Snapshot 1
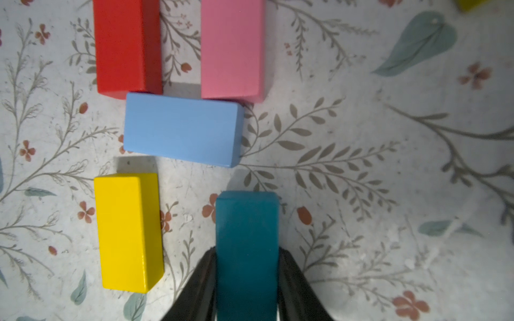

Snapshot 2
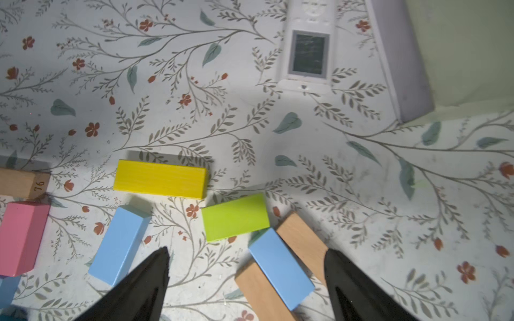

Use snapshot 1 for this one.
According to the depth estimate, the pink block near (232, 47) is 0.081 m from the camera.
